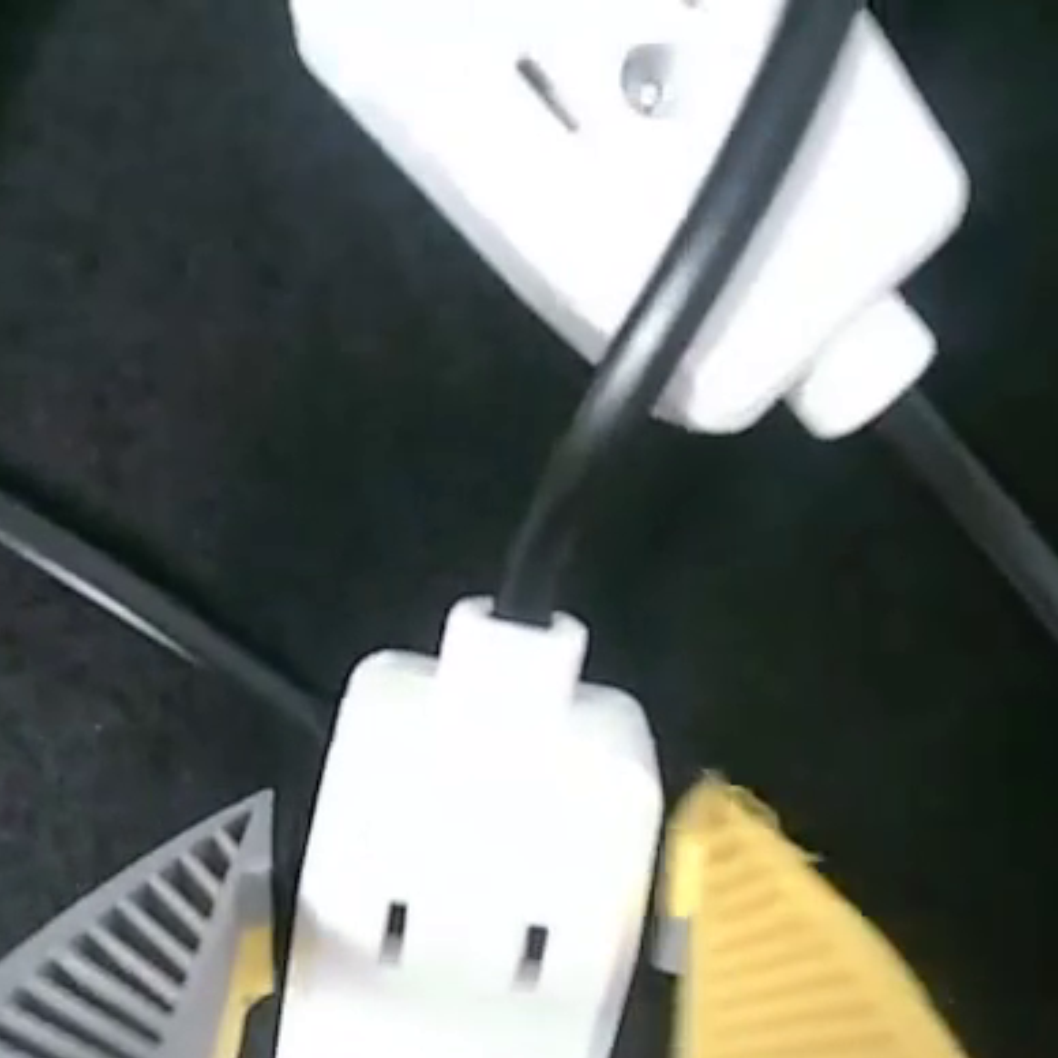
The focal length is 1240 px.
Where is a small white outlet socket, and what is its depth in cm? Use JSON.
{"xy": [451, 1013], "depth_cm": 10.5}
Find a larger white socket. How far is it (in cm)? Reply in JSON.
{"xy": [655, 164], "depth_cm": 9.3}
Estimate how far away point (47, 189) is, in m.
0.111
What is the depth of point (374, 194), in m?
0.111
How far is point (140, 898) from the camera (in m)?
0.108
